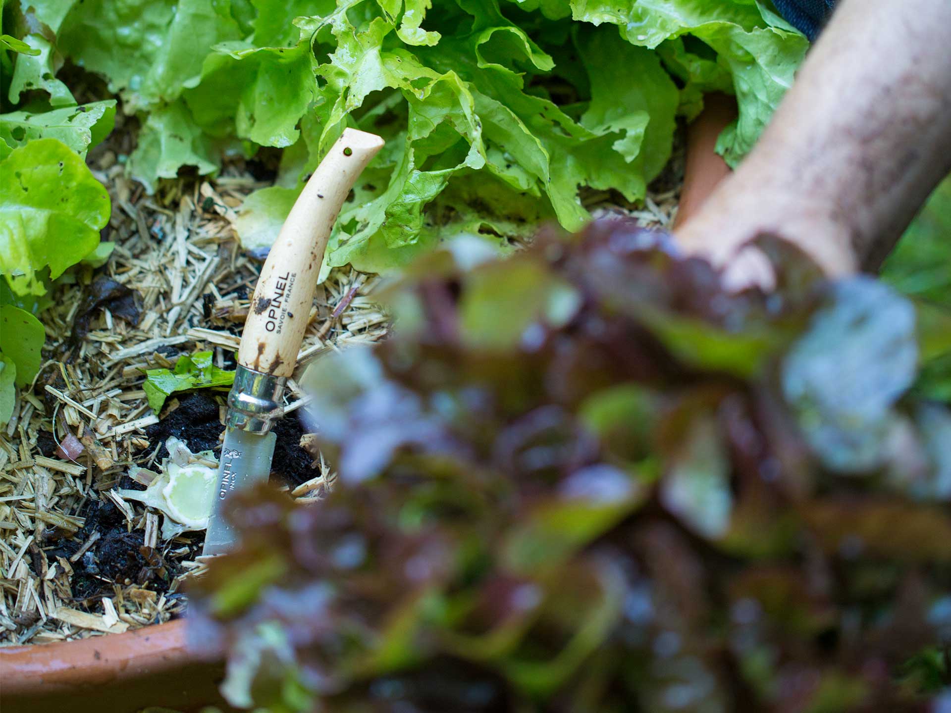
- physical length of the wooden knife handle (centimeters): 9
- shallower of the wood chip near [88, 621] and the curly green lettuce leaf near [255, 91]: wood chip
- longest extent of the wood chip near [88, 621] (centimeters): 3
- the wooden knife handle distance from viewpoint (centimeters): 39
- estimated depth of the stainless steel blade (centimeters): 40
